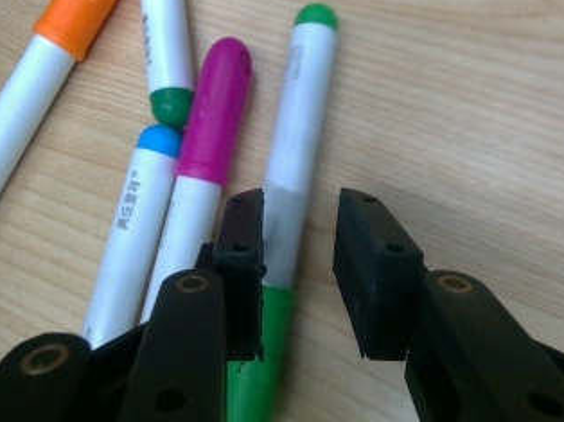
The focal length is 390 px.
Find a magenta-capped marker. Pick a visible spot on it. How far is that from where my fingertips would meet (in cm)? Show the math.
Where the fingertips would meet: pixel (292, 229), depth ≈ 11.2 cm
Magenta-capped marker: pixel (227, 69), depth ≈ 12.0 cm
Ahead = object depth - fingertip depth = 12.0 - 11.2 = 0.8 cm
Right of the fingertips ≈ -1.9 cm
Down from the fingertips ≈ -4.9 cm
Distance = √(ahead² + right² + down²) = √(0.8² + (-1.9)² + (-4.9)²) = 5.3 cm
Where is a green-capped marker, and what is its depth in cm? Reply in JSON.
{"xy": [252, 376], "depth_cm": 11.0}
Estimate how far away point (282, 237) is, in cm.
11.3
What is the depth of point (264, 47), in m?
0.136
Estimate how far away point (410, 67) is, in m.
0.128
